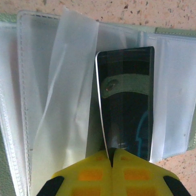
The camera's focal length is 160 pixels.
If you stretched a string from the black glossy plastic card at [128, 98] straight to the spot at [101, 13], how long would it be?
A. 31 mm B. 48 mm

B

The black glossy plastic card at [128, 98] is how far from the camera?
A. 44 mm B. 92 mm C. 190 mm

B

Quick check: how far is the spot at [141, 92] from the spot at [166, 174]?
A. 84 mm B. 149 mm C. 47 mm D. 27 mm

C

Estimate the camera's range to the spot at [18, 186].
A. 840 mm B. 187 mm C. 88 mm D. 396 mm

C

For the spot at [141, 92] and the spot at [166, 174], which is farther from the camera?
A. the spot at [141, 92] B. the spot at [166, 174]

A

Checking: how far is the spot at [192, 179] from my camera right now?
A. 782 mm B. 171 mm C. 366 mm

B

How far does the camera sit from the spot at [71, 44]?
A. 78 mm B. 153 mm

A

